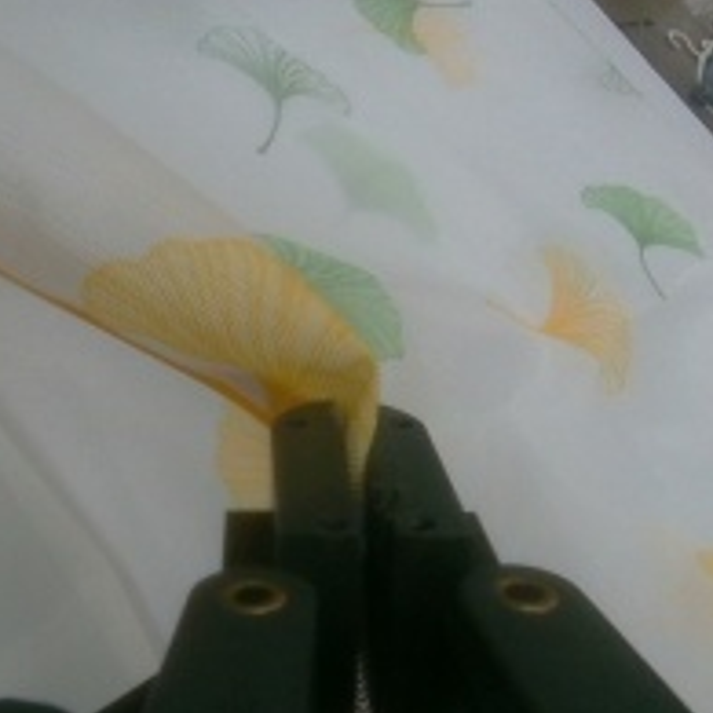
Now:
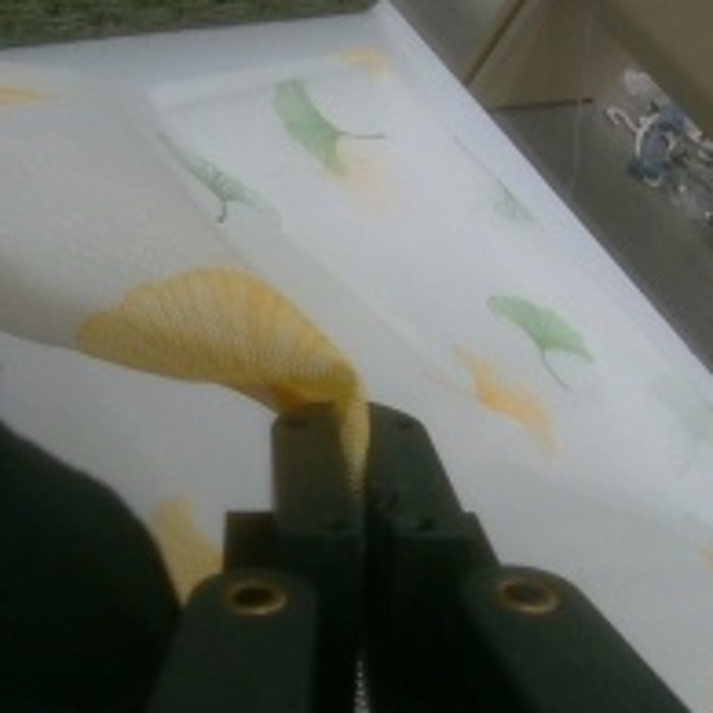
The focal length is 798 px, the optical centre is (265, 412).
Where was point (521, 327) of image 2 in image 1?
[627, 215]
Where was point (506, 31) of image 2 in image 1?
out of view
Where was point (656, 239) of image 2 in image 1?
out of view
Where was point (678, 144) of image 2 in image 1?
out of view
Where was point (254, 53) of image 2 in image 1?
out of view
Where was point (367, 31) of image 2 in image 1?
out of view
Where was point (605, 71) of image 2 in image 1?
out of view
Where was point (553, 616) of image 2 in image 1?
on the gripper
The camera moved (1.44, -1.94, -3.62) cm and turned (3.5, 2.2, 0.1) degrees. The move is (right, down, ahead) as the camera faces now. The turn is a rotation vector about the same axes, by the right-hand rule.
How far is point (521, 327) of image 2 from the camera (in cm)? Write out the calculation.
In image 1: (627, 215)
Lens distortion: small
Corrected for the turn = (627, 215) rotated by (-3.5, -2.2, -0.1) degrees = (586, 268)
Parallax in x = 586 - 521 = 65 px
Pixels from centre = 586 - 265 = 321 px
Depth = (focal length * move right - pixels from centre * move ahead) / parallax = (798 * 1.44 - 321 * (-3.62)) / 65 = (1149.12 - (-1162.02)) / 65 = 2311.14 / 65 = 35.6 cm
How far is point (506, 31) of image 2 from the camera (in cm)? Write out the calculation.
In image 1: out of view, so can't triangulate
Depth ≈ 155.0 cm
